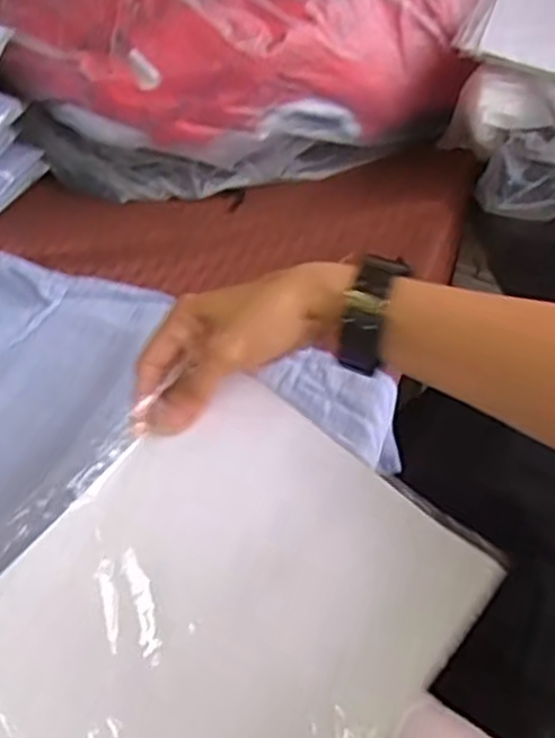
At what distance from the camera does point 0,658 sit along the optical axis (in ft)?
1.332

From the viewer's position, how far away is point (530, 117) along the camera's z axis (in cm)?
69.8

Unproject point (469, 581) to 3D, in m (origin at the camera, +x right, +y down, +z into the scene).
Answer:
(0.106, 0.116, 0.439)

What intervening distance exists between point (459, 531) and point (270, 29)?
17.48 inches

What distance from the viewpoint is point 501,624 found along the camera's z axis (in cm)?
55.6

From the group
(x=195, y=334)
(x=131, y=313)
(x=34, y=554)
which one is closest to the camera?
(x=34, y=554)

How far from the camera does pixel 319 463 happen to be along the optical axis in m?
0.462

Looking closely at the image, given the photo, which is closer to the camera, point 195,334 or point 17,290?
point 195,334

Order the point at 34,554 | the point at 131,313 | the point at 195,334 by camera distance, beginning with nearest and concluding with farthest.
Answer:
the point at 34,554, the point at 195,334, the point at 131,313

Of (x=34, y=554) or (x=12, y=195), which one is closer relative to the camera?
(x=34, y=554)

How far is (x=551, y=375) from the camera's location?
41.4 cm

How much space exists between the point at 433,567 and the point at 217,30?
0.459m

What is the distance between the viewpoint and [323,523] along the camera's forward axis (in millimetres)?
455

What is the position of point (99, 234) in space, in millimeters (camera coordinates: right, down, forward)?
(-178, -135, 756)

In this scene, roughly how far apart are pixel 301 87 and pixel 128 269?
0.238m

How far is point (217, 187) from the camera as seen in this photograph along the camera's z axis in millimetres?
758

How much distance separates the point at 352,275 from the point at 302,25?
31.9 cm

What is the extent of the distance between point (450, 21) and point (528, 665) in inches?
22.53

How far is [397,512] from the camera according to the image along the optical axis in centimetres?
45.4

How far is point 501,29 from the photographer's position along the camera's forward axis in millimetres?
719

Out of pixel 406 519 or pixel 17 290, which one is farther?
pixel 17 290

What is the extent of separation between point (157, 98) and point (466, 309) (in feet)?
1.175

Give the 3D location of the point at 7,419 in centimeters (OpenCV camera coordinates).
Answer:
(-21.2, 3.9, 60.8)
